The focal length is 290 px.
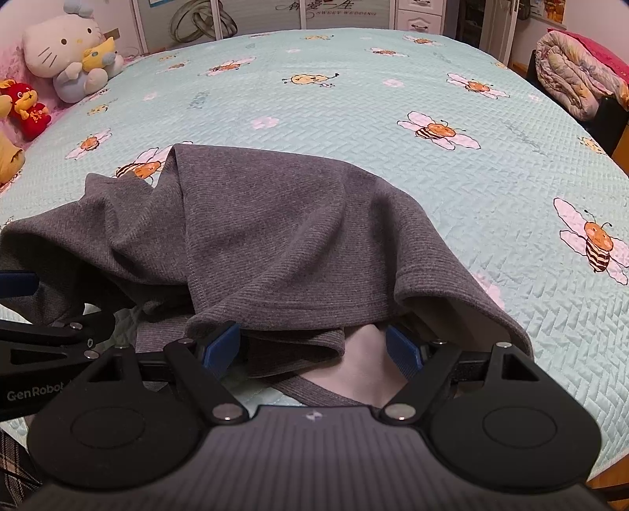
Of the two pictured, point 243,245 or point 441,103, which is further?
point 441,103

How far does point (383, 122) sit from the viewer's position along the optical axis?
1.573 feet

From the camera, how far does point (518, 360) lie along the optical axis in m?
0.07

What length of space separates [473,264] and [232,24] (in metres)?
2.45

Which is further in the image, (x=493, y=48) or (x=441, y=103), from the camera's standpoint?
(x=493, y=48)

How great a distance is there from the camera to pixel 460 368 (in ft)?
0.27

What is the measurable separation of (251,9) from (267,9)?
0.13 m

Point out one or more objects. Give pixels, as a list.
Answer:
- rolled blanket (570, 75)

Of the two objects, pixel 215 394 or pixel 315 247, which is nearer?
pixel 215 394

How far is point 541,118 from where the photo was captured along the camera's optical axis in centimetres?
53.3

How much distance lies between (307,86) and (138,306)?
60.1 cm

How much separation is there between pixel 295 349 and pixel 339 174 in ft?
0.48

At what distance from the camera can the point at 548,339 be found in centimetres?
22.6

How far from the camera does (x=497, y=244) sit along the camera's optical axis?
0.996 ft

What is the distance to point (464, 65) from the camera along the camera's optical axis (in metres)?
0.76

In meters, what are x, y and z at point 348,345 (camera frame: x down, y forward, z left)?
(0.070, 0.230, -0.025)

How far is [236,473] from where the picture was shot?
39mm

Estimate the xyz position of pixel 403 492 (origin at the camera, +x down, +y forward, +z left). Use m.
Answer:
(0.038, 0.035, -0.014)
